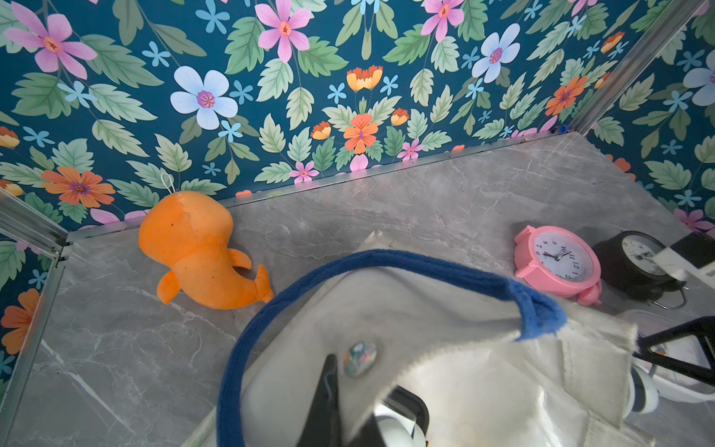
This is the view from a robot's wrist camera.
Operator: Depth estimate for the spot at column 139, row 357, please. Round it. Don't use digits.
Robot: thirty-five centimetres
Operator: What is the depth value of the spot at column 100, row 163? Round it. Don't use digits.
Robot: forty centimetres
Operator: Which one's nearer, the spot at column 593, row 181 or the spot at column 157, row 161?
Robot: the spot at column 157, row 161
